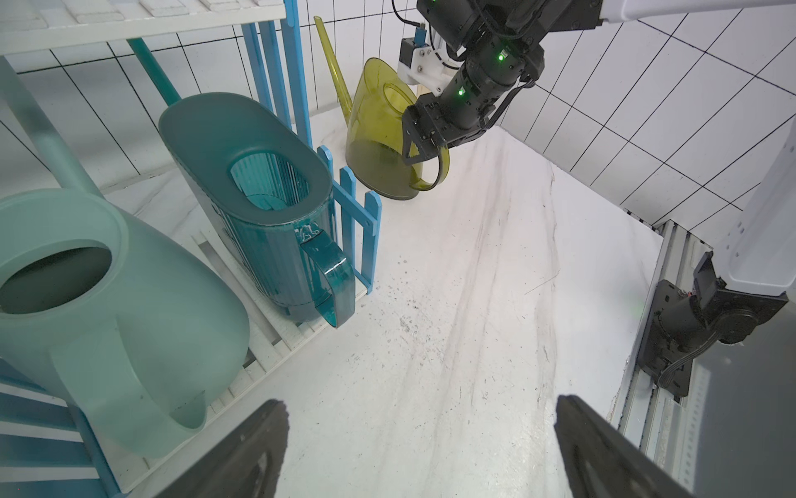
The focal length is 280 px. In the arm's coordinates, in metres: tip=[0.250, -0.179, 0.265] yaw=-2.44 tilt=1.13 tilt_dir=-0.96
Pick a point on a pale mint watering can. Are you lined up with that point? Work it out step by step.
Pale mint watering can: at (125, 325)
Spot straight below the gripper: (361, 451)
Error right in the picture ~ -0.158 m
Error up in the picture ~ 0.050 m
Picture right, in the arm's axes = (cos(yaw), sin(yaw)) = (cos(-2.44), sin(-2.44)) = (-0.764, -0.645)
Picture up, in the arm's axes = (-sin(yaw), cos(yaw)) = (0.645, -0.764)
Move = error right * picture right + error up * picture up = -0.158 * (-0.764, -0.645) + 0.050 * (0.645, -0.764) = (0.153, 0.064) m
Goal = tip + move = (0.250, -0.179) + (0.153, 0.064) = (0.403, -0.115) m
Distance to move = sqrt(0.153**2 + 0.064**2) = 0.166 m
Lined up (within 0.02 m)? 0.166 >= 0.02, so no
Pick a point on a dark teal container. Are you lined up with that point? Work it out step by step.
Dark teal container: at (258, 179)
Spot straight below the gripper: (361, 451)
Error right in the picture ~ -0.114 m
Error up in the picture ~ 0.169 m
Picture right, in the arm's axes = (cos(yaw), sin(yaw)) = (cos(-2.44), sin(-2.44)) = (-0.764, -0.645)
Picture up, in the arm's axes = (-sin(yaw), cos(yaw)) = (0.645, -0.764)
Move = error right * picture right + error up * picture up = -0.114 * (-0.764, -0.645) + 0.169 * (0.645, -0.764) = (0.196, -0.056) m
Goal = tip + move = (0.250, -0.179) + (0.196, -0.056) = (0.446, -0.235) m
Distance to move = sqrt(0.196**2 + (-0.056)**2) = 0.204 m
Lined up (within 0.02 m)? 0.204 >= 0.02, so no
